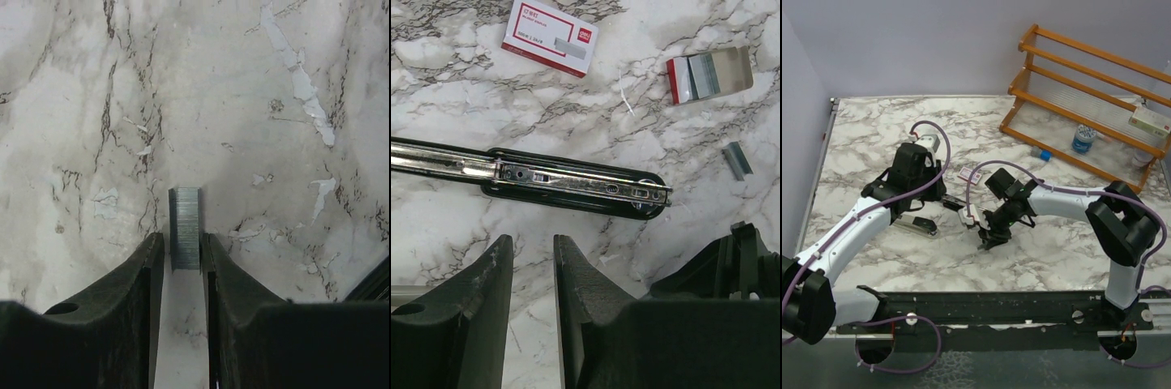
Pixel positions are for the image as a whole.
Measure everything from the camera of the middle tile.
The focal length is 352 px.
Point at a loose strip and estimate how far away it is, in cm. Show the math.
Position in the image: (737, 158)
Edge pixels: (728, 143), (744, 176)
Size in pixels = √((744 - 728)² + (176 - 143)²) = 37 px
Actual size ≈ 3.5 cm
Distance from the camera = focal length · actual size / size in pixels = 352 · 3.5 / 37 = 33.3 cm
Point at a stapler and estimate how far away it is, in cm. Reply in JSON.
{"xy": [473, 166], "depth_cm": 24.1}
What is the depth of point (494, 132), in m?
0.269
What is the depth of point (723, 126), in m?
0.323
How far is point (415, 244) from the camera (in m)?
0.259
